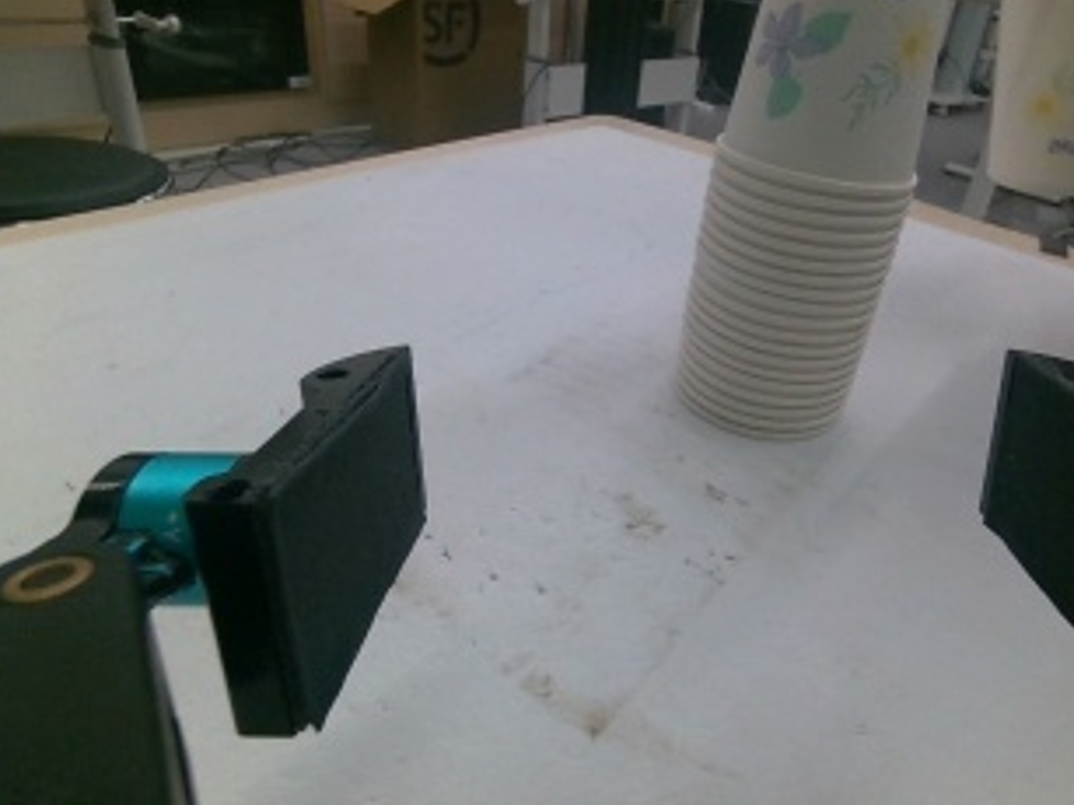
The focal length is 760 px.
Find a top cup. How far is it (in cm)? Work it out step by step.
Position in the image: (830, 103)
Edge pixels: (751, 42), (929, 80)
Apparent size = √((929 - 751)² + (80 - 42)²) = 182 px
Physical size ≈ 5.7 cm
Depth = focal length × physical size / apparent size = 760 × 5.7 / 182 = 23.8 cm
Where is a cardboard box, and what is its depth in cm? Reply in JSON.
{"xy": [449, 22], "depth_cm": 237.6}
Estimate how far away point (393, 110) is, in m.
2.520
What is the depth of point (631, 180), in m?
0.553
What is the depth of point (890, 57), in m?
0.227
